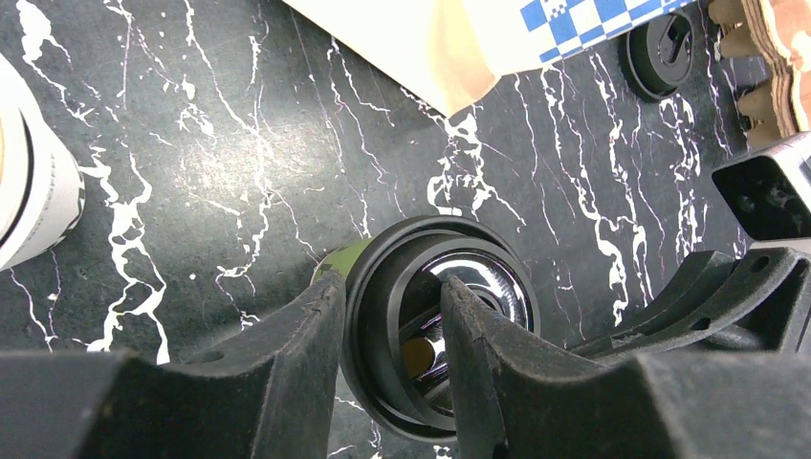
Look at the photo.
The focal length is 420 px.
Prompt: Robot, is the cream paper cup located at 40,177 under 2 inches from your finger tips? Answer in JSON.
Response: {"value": false}

